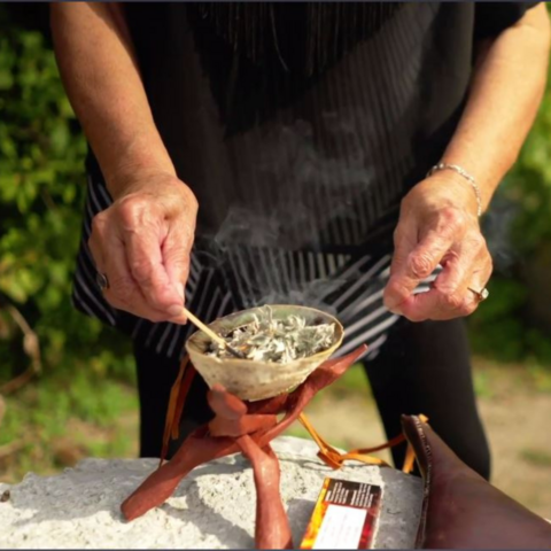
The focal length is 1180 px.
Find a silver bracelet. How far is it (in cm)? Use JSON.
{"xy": [465, 176], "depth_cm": 114.2}
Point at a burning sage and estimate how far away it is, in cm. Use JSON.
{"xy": [277, 339], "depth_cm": 97.9}
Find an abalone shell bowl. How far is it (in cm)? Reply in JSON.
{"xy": [256, 371], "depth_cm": 91.2}
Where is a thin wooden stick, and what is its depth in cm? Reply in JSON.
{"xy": [211, 334], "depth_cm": 95.7}
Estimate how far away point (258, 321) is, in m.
1.019
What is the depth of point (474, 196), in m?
1.126
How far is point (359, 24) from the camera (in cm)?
119.6
